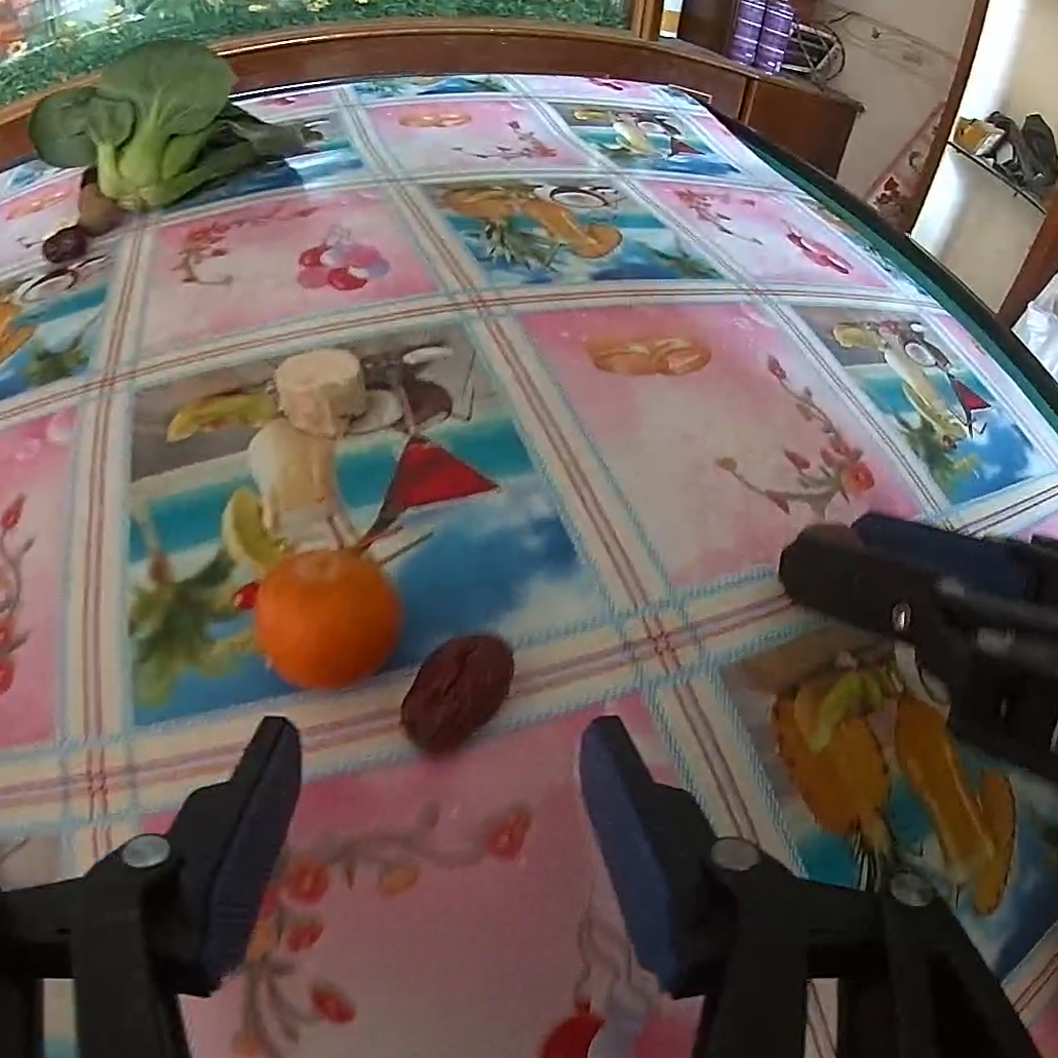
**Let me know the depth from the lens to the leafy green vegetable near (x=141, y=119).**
0.243 m.

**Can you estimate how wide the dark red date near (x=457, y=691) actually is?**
0.019 m.

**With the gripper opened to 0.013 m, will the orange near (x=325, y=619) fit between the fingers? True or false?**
False.

